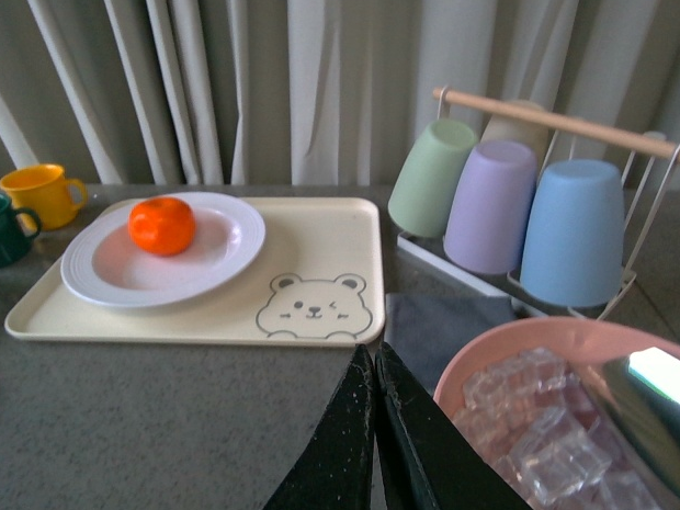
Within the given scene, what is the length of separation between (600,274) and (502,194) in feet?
0.323

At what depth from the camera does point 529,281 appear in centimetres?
37.9

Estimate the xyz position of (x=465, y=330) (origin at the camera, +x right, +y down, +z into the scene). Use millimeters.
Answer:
(113, 68, 393)

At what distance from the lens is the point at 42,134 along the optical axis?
0.668 metres

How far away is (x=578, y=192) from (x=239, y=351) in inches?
12.31

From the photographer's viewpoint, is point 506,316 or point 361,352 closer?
point 361,352

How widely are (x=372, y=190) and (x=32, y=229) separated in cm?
46.3

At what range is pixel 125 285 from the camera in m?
0.471

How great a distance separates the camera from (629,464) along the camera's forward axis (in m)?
0.248

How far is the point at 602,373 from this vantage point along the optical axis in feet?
0.959

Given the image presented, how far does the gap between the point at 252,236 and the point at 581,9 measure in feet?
1.558

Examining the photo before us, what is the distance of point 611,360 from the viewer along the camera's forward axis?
0.290 m

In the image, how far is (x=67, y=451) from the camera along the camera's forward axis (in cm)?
32.4

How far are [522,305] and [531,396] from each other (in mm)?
155

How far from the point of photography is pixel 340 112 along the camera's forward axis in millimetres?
593

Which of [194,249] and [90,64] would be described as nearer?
[194,249]

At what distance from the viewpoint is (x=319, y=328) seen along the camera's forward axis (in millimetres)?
422

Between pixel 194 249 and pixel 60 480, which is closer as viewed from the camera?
pixel 60 480

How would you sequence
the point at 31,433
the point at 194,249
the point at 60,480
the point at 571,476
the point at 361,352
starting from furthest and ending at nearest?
1. the point at 194,249
2. the point at 31,433
3. the point at 60,480
4. the point at 571,476
5. the point at 361,352

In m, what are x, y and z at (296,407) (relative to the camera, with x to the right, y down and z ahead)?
(-0.035, 0.123, 0.352)

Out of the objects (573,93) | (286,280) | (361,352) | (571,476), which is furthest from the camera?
(573,93)

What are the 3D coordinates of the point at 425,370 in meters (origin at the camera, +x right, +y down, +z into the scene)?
(0.071, 0.096, 0.362)

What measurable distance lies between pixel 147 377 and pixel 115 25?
443 mm
